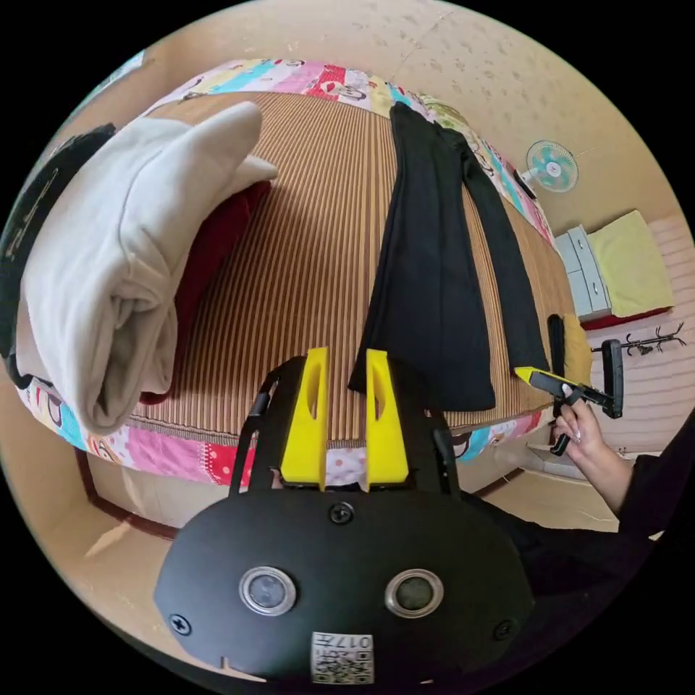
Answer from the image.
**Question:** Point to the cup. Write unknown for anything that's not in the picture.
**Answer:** unknown

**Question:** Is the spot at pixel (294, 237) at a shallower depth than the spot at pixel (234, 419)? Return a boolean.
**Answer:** false

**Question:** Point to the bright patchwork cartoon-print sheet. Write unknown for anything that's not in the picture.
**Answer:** (181, 456)

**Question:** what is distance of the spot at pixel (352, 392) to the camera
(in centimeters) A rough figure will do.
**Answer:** The estimated depth of the spot at pixel (352, 392) from the camera is 30 centimetres.

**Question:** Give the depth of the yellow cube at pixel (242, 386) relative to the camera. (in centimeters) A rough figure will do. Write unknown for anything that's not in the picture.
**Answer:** unknown

